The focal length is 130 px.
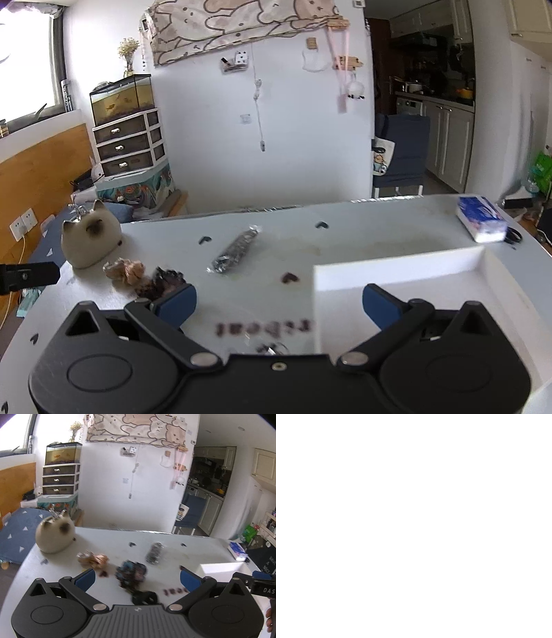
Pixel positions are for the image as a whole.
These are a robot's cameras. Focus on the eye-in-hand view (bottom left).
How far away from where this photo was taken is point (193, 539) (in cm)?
67.2

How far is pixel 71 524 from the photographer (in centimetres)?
45.9

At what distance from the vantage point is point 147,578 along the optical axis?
402 millimetres

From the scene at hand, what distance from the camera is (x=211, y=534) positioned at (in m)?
2.199

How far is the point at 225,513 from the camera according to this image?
1.838m

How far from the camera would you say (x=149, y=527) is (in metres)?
1.567

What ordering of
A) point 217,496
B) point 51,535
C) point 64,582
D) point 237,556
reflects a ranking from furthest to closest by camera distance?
point 217,496 → point 237,556 → point 51,535 → point 64,582

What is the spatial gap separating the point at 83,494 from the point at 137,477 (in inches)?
23.30

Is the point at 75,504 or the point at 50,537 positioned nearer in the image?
the point at 50,537

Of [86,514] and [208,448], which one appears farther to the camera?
[208,448]

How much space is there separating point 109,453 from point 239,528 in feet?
7.278

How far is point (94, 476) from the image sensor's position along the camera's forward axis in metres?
1.127

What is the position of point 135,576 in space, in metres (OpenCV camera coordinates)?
(-0.007, 0.104, 0.355)

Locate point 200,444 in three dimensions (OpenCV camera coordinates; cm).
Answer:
(146.6, -223.4, 209.7)

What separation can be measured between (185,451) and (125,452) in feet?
2.037

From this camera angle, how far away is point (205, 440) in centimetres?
176.9

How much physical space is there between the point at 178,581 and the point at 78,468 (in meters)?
1.180
